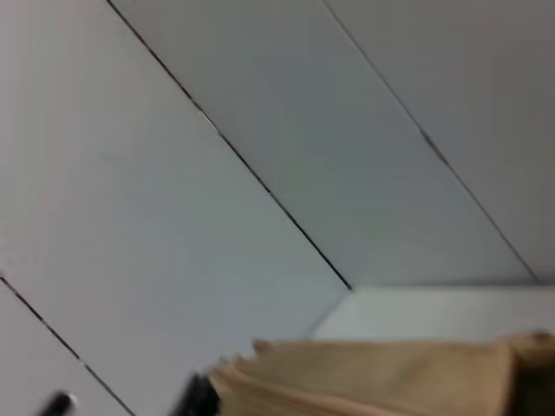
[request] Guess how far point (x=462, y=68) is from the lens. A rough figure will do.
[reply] Approximately 21 in.
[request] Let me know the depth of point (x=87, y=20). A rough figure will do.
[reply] Approximately 34 in.
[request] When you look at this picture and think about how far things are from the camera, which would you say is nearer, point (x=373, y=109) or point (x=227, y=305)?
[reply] Point (x=373, y=109).
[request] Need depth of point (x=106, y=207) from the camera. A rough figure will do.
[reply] Approximately 33 in.
